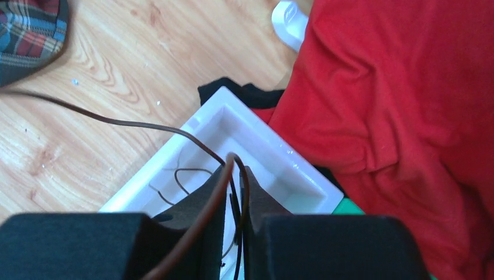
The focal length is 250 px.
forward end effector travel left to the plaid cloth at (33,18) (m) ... 0.152
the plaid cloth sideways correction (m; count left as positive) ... 0.191
